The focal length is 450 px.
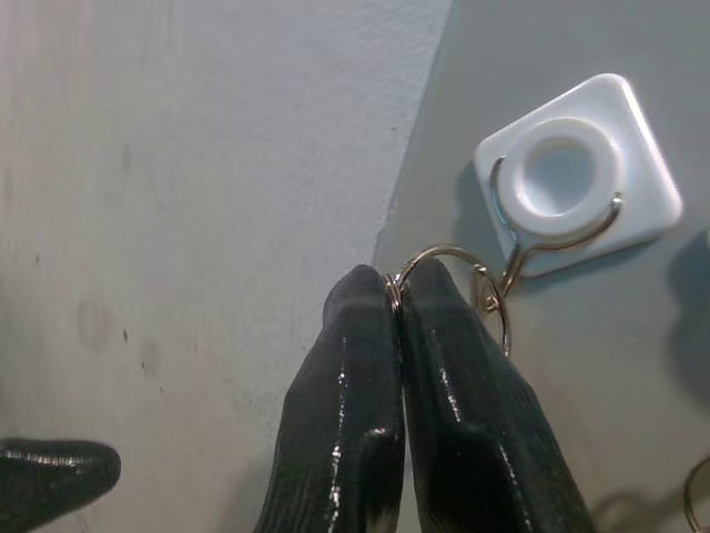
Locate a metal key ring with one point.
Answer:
[457,252]

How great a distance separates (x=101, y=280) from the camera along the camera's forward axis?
355mm

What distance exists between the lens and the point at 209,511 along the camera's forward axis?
0.236 metres

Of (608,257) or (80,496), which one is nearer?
(608,257)

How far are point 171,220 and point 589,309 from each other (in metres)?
0.238

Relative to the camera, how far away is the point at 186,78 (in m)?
0.263

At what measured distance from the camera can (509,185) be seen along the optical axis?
117 mm

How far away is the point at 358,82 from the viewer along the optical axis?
168mm

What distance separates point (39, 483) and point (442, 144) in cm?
16.5

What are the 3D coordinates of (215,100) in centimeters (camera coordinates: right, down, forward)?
(-7.3, -8.7, 23.9)

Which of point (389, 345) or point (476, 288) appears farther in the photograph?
point (476, 288)

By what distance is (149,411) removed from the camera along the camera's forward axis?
0.949 feet

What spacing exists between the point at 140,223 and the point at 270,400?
173 mm

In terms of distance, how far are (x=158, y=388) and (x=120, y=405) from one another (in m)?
0.066

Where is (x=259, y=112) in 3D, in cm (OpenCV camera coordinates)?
(-4.5, -7.1, 21.1)

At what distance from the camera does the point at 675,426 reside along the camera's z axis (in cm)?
9.5

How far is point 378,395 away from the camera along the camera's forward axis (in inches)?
2.40

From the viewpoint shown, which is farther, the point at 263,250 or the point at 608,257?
the point at 263,250
